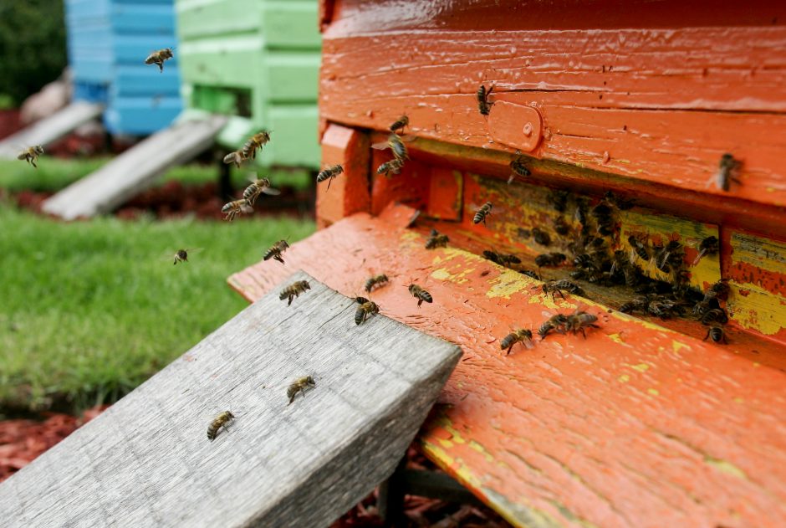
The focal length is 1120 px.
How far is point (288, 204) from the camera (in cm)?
257.0
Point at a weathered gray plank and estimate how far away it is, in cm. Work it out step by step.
Pixel: (134, 169)
Edge pixels: (50, 212), (226, 117)
Size in the image = sqrt((226 - 50)^2 + (212 - 117)^2) = 200 px
True size: about 43.0 cm
Depth = focal length * true size / size in the image = 1120 * 43.0 / 200 = 240.8 cm
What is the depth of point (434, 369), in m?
0.973
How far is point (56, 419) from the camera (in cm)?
146.6
